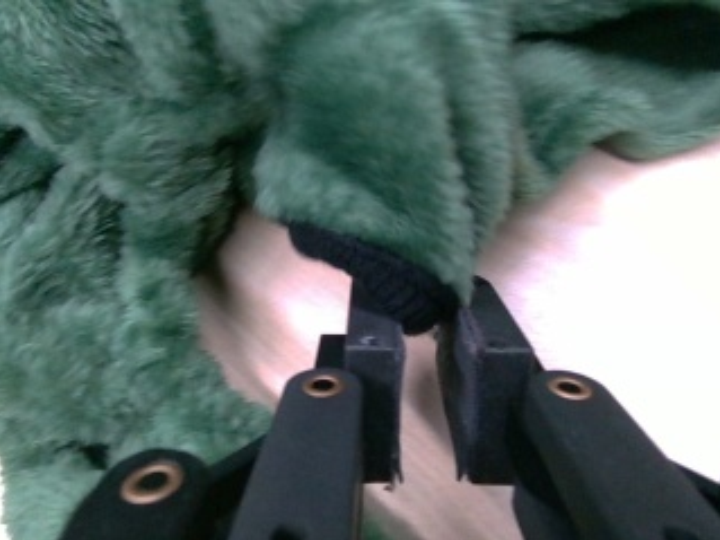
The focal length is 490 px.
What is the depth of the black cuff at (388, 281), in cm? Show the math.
Real span ≈ 3.0 cm
Edge pixels: (306, 224), (443, 320)
Span in the image = √((443 - 306)² + (320 - 224)²) = 167 px
Distance = focal length × real span / span in the image = 490 × 3.0 / 167 = 8.8 cm
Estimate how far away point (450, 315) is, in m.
0.086
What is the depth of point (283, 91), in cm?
8.6
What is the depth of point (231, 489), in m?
0.061
